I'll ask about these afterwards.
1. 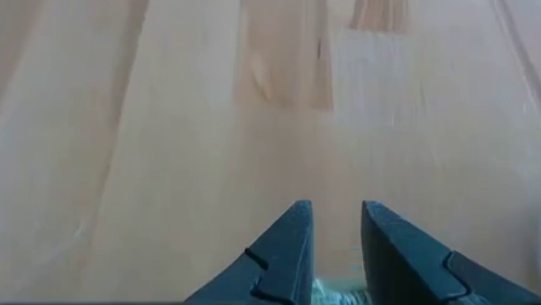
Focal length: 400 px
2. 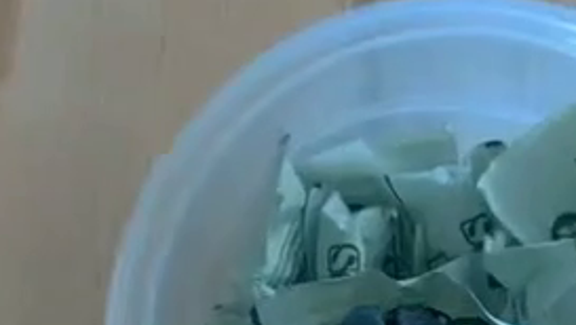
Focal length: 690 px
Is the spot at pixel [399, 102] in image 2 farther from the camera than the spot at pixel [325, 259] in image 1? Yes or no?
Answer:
No
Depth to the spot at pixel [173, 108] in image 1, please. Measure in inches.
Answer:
7
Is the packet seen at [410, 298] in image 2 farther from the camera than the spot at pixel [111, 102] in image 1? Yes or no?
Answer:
No
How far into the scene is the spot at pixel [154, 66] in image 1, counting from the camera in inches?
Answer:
7
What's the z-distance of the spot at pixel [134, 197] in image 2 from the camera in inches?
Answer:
7
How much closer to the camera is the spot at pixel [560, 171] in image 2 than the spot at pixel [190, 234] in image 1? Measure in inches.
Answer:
1
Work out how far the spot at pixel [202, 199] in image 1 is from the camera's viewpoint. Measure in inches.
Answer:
6
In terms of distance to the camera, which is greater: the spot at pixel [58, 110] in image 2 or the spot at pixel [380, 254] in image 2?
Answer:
spot at pixel [58, 110] in image 2
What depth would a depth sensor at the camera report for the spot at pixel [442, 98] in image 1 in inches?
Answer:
7
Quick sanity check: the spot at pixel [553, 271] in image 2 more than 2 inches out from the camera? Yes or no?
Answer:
Yes
